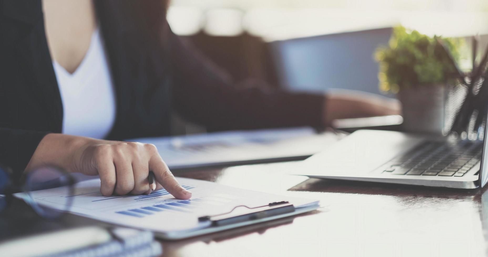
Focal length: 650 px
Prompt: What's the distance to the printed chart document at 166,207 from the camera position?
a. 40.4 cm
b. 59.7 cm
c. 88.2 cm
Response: b. 59.7 cm

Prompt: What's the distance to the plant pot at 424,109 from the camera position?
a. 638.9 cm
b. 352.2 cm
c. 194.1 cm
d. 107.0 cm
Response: d. 107.0 cm

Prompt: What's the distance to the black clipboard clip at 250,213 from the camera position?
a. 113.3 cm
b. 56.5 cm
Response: b. 56.5 cm

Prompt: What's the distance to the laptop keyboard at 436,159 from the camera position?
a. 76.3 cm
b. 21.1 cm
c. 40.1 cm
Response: a. 76.3 cm

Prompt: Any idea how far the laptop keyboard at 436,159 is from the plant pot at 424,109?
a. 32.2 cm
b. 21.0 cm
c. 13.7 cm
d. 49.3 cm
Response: a. 32.2 cm

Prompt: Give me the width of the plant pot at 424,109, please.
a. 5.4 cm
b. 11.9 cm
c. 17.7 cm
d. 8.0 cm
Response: d. 8.0 cm

